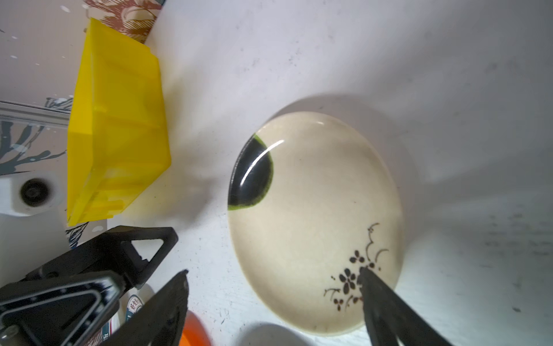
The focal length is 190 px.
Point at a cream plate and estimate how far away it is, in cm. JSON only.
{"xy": [315, 216], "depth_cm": 15.5}
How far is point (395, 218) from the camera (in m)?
0.120
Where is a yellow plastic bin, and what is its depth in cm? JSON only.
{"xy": [118, 143], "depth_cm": 27.4}
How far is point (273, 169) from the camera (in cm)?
18.3
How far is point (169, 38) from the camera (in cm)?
34.5
